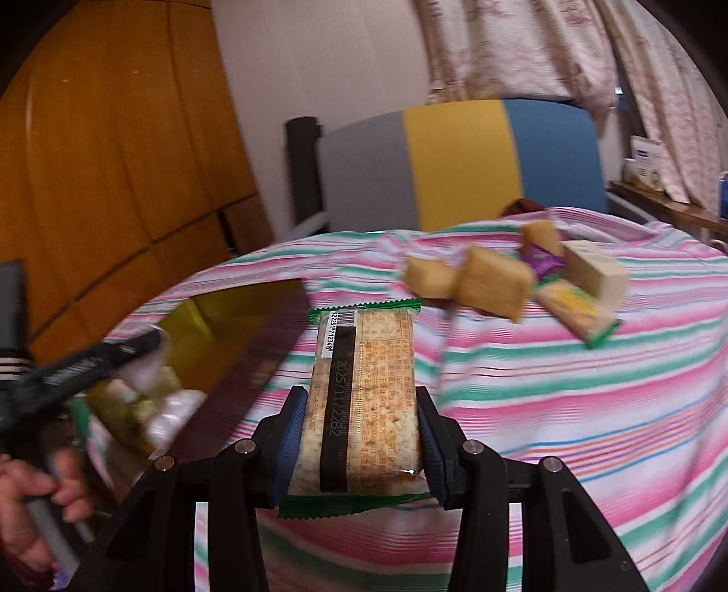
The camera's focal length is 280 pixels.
### Tell me the distance from the viewpoint to the box at (227, 328). Report lengths in m. No need to be exact. Answer in a sentence.
It's roughly 0.40 meters from the lens.

### Could you estimate how far the green-edged rice cracker bar at (364, 400) is from the camera, in m? No need to be exact. Tell me briefly.
About 0.10 meters.

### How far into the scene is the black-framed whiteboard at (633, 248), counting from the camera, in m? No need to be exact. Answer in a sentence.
I can't spot any black-framed whiteboard.

### Give a pixel on a striped cloth, and its distance along the optical axis in m.
(568, 409), 0.15 meters

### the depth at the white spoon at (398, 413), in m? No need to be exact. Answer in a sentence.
This image doesn't seem to have a white spoon in it.

### What is the depth value of the surface at (385, 471), in m? No need to be exact. Tell me briefly.
Approximately 0.09 meters.

